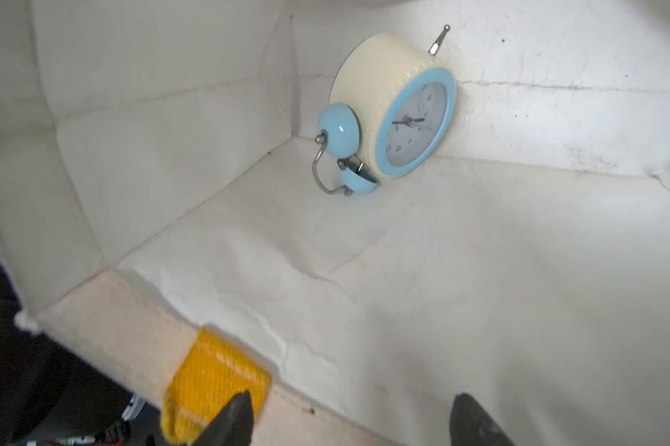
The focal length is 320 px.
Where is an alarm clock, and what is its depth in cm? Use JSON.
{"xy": [385, 118], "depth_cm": 19.2}
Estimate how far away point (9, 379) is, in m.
0.14
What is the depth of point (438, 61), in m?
0.19
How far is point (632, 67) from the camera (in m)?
0.20
